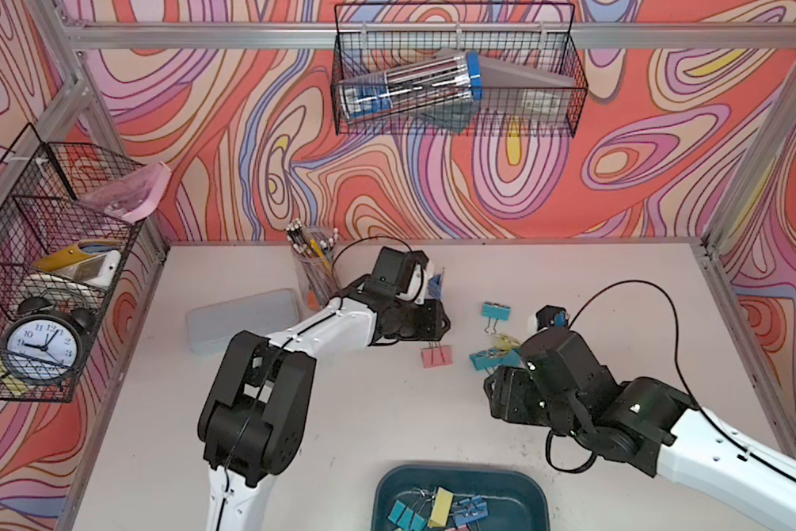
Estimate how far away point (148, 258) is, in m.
1.235
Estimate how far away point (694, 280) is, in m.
1.192
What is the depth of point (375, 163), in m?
1.120
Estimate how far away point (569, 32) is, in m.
0.887
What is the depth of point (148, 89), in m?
0.994
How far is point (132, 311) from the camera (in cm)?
116.1
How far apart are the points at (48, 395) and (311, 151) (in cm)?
61.5
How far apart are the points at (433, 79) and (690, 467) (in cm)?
58.3
